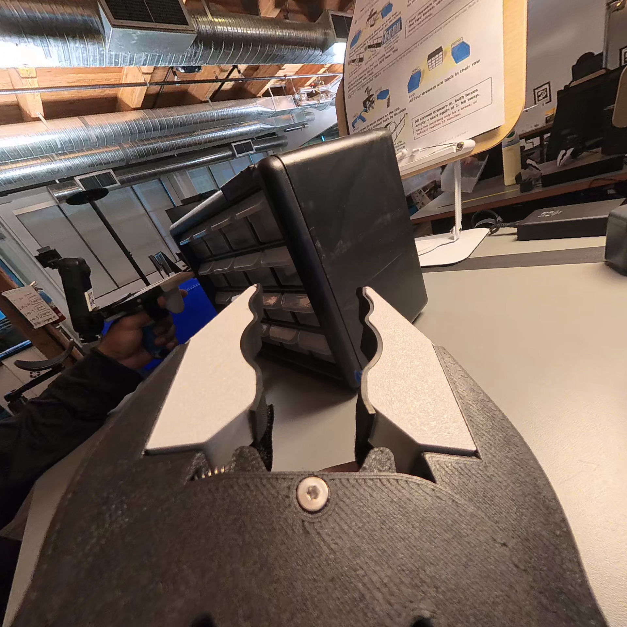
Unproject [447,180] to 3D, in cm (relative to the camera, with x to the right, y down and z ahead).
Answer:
(58.0, -57.6, 113.8)

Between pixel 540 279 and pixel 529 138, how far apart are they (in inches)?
165.37

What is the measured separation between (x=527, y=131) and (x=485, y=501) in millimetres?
4224

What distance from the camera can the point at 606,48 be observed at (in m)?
4.18

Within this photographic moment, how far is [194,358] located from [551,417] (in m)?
0.22

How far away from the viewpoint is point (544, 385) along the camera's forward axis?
196mm

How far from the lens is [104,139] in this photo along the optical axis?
3.89 metres

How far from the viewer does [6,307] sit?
207.3 cm

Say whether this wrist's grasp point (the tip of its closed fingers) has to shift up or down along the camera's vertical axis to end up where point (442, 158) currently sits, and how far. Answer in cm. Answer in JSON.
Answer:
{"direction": "up", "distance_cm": 25.6}

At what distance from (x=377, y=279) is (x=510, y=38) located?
40.9cm

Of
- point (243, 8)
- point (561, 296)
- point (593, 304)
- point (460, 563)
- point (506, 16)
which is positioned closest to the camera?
point (460, 563)

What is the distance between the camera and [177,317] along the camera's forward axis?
0.55 metres

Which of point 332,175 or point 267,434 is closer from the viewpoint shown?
point 332,175

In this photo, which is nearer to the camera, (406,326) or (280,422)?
(406,326)

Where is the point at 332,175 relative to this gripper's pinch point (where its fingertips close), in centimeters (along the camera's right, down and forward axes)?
(1.7, -9.5, 5.6)

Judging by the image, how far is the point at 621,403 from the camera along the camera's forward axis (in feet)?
0.55

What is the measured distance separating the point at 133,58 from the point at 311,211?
3365 millimetres

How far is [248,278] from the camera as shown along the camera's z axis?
310 millimetres

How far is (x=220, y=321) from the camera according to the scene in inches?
4.09

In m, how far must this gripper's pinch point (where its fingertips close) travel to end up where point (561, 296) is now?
0.28

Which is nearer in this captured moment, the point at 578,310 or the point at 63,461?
the point at 578,310

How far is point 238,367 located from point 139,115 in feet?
18.60

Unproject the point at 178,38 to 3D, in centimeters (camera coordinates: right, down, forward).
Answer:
(-114.0, -233.0, 222.6)

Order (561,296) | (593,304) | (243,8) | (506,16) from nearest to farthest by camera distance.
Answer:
1. (593,304)
2. (561,296)
3. (506,16)
4. (243,8)

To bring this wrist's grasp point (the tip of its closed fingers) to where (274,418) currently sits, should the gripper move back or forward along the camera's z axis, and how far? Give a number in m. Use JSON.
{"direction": "forward", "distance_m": 0.120}

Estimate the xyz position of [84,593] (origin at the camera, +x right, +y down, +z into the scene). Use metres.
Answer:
(-0.034, 0.041, 0.039)

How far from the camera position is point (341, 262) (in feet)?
0.72
